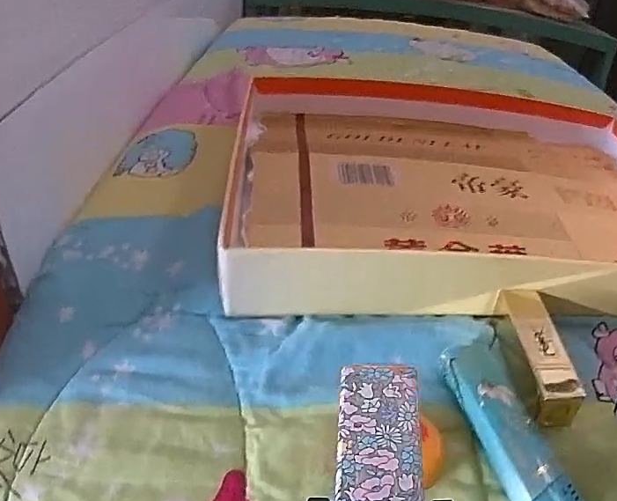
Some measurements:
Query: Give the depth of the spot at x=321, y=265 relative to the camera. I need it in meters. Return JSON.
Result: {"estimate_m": 0.210}
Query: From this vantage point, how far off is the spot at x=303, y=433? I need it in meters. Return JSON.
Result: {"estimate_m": 0.176}
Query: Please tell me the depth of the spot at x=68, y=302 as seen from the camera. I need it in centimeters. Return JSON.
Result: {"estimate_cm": 23.1}
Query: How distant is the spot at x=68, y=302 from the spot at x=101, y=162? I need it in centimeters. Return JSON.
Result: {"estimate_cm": 14.1}
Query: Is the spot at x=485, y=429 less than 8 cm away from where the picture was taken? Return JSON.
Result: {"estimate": false}
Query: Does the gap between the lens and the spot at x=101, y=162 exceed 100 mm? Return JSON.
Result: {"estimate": true}
